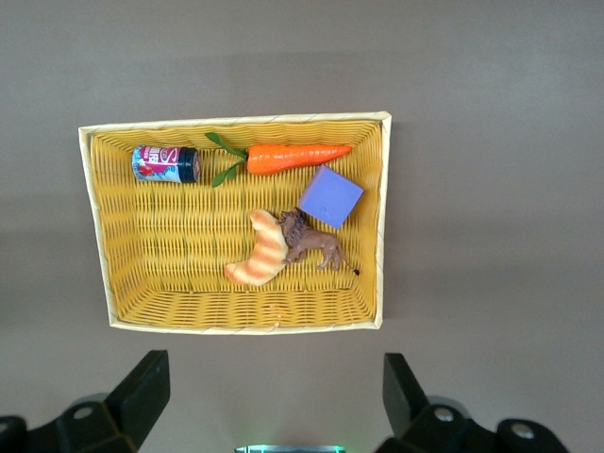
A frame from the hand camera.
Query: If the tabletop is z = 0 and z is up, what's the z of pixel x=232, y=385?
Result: 0 cm
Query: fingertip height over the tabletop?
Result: 38 cm
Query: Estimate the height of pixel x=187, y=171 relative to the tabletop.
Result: 6 cm
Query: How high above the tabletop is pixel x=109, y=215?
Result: 5 cm
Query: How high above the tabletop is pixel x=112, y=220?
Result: 4 cm
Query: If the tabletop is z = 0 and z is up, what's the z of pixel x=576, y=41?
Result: 0 cm
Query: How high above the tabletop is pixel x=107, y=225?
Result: 5 cm
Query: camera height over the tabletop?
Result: 53 cm
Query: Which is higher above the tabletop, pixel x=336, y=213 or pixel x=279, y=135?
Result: pixel x=336, y=213
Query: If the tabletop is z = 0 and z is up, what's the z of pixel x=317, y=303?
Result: 3 cm
